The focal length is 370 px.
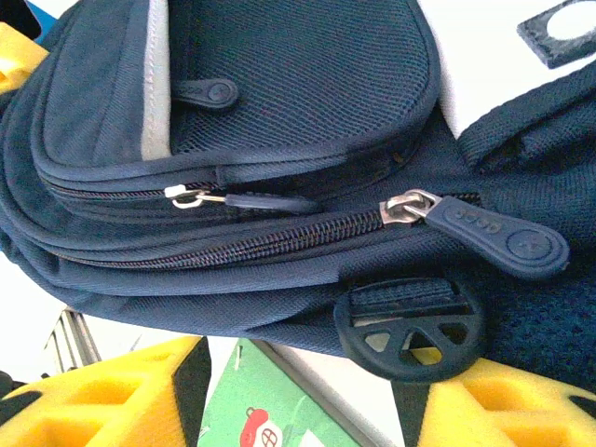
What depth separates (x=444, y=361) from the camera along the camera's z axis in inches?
2.89

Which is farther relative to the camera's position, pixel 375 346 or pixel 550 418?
pixel 375 346

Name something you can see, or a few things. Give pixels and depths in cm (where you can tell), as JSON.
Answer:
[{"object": "round buckle", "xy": [410, 326], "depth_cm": 8.2}, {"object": "zip", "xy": [235, 247]}]

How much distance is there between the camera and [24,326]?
68.1 centimetres

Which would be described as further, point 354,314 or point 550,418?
point 354,314

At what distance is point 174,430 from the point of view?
0.233 feet

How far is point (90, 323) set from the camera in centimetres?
57.1

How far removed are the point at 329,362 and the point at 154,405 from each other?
175mm

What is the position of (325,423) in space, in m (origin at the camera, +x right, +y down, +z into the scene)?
(0.016, 0.108, 0.196)

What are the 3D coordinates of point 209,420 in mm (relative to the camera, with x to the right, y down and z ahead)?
(-61, 140, 259)

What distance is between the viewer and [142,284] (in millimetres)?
112

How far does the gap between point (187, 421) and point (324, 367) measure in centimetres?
15.7

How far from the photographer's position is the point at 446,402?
6.3 centimetres

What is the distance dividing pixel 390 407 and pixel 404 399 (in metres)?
0.114

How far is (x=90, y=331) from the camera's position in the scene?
55.7 cm

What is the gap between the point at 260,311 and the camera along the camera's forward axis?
0.111 meters

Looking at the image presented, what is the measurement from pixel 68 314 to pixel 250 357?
2.004ft

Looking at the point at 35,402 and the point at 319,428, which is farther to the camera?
the point at 319,428
